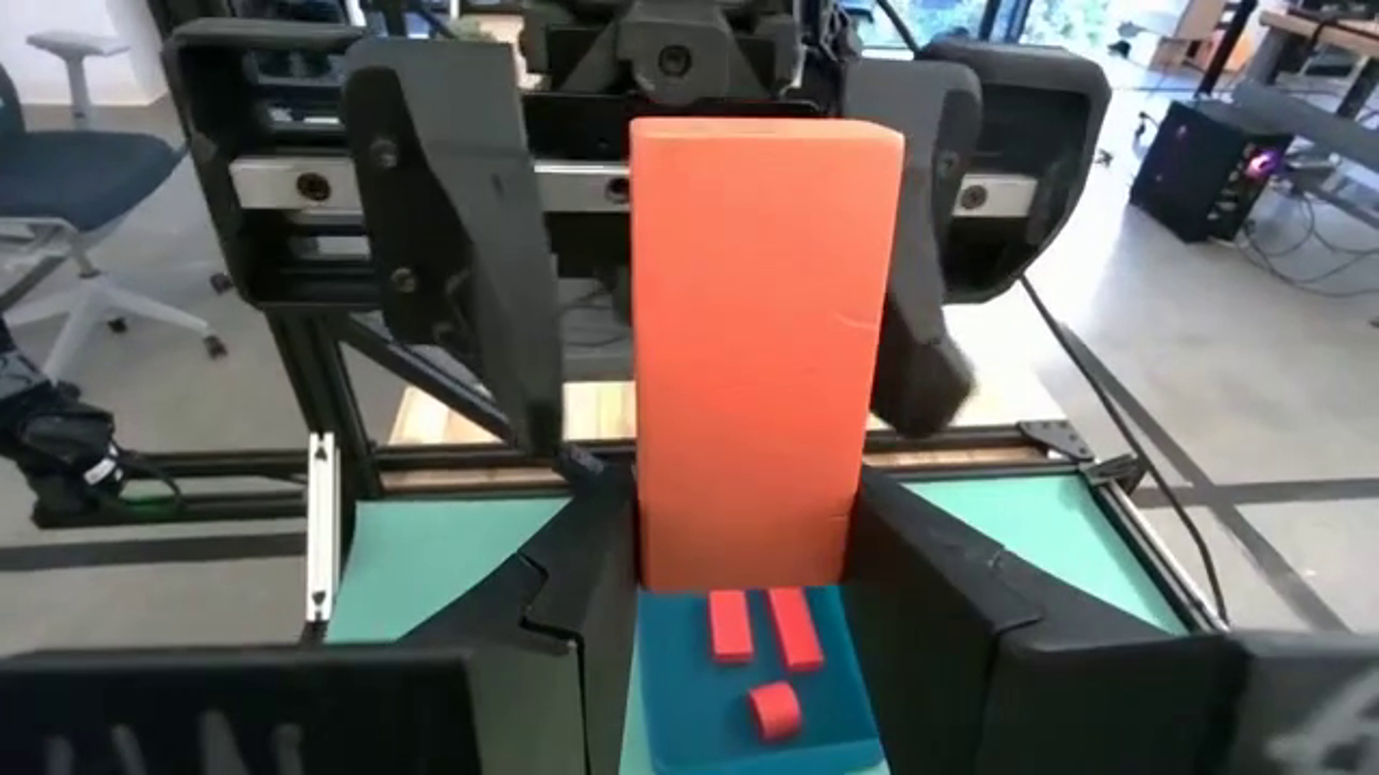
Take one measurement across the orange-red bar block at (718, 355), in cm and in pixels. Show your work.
Real size ~ 2.9 cm
Endpoints: (634, 355), (873, 355)
Apparent size = 873 - 634 = 239 px
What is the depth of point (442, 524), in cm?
65.0
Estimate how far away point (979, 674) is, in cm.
6.3
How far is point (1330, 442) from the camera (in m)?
2.164
